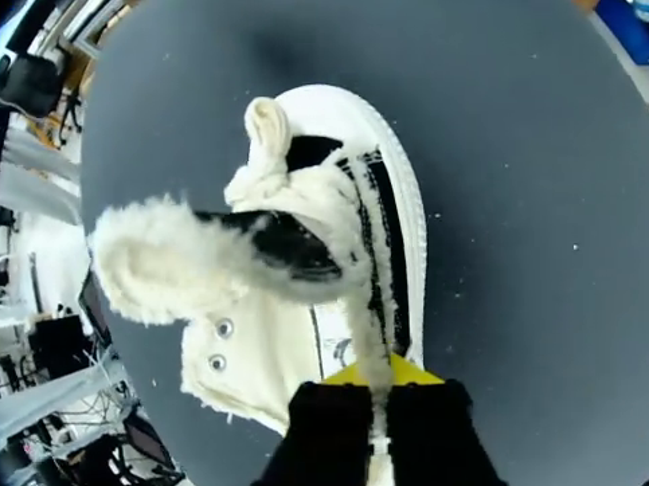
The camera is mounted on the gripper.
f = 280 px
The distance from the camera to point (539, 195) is 0.162 metres.
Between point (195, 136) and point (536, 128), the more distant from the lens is point (195, 136).
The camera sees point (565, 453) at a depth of 0.137 metres.
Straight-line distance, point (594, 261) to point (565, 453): 0.197 metres.
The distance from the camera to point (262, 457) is 0.201 metres.
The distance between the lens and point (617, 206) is 0.142 metres.
